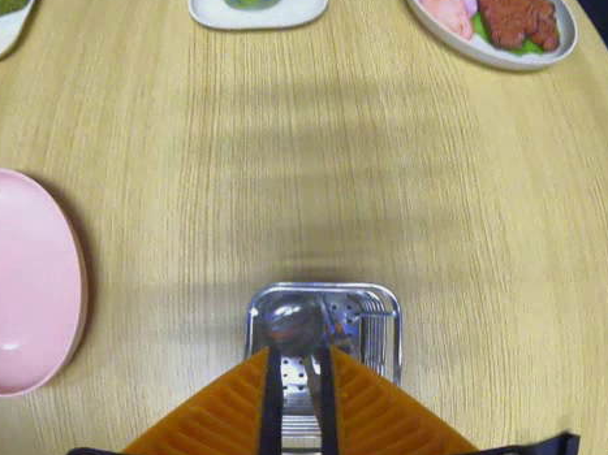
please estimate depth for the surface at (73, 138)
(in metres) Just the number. 0.326
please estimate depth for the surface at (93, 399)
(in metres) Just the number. 0.268
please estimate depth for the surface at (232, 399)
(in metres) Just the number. 0.112
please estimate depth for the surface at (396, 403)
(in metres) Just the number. 0.109
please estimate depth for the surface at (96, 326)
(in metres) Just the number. 0.284
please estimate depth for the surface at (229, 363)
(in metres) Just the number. 0.282
